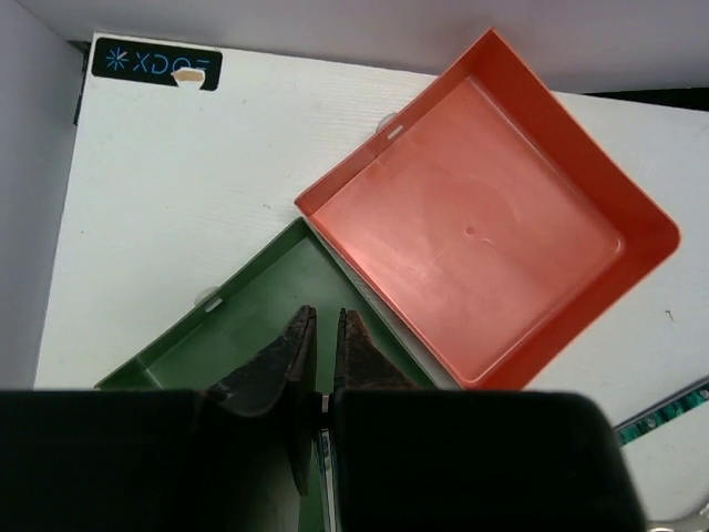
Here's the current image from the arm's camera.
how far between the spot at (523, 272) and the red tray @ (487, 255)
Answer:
Approx. 3.1 centimetres.
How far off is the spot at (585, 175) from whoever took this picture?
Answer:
Approx. 32.7 centimetres.
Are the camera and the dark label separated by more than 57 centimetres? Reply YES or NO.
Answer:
NO.
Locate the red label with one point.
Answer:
Not in the image.
